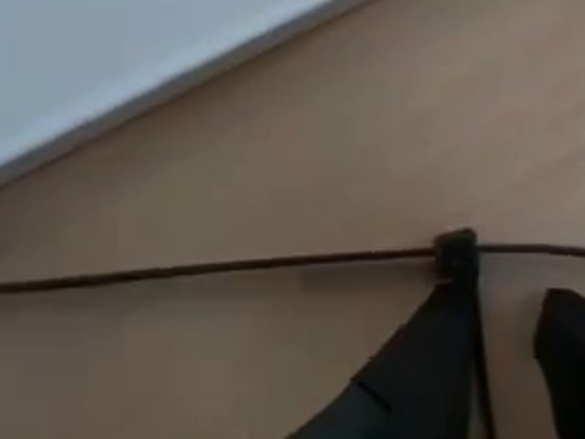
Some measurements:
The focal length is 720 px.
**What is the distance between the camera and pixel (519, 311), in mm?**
Depth: 102 millimetres.

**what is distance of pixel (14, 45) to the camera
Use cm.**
Estimated at 11.0 centimetres.

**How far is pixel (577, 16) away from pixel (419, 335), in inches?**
Straight line: 2.2 inches.

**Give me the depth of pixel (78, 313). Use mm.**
About 107 millimetres from the camera.

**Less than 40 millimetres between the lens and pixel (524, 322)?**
no

